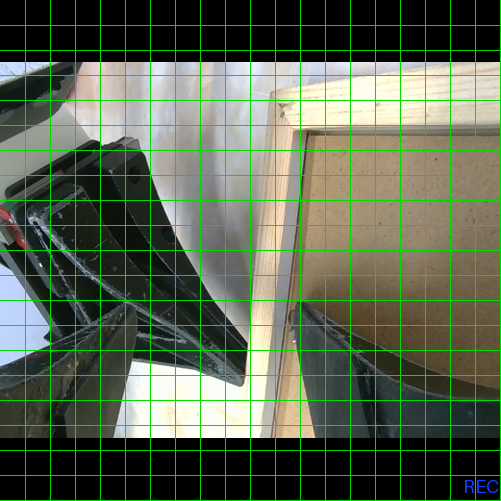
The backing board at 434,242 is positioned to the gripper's right.
